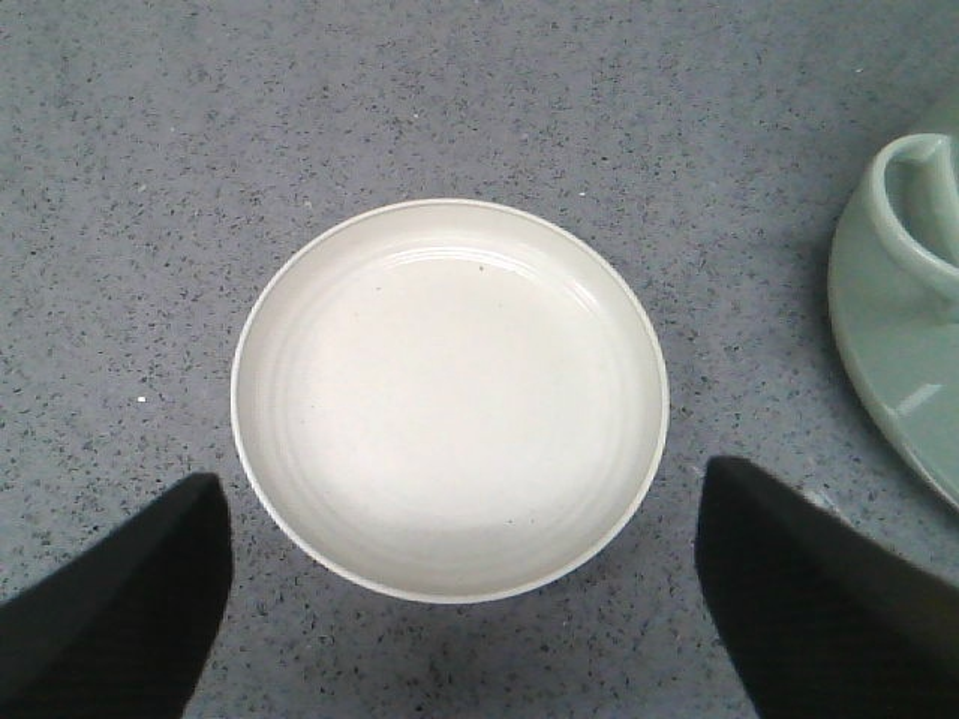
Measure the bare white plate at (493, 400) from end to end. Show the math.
Real size ≈ 19.1 cm
Edges: (231, 400), (667, 400)
Apparent size = 667 - 231 = 436 px
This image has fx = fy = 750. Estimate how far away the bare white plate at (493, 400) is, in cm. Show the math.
Distance from the camera = focal length × real size / apparent size = 750 × 19.1 / 436 = 32.9 cm
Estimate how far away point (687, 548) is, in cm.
32.8
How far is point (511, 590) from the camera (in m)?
0.290
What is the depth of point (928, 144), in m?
0.286
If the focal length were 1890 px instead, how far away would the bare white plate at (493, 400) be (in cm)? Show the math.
Distance from the camera = focal length × real size / apparent size = 1890 × 19.1 / 436 = 82.8 cm
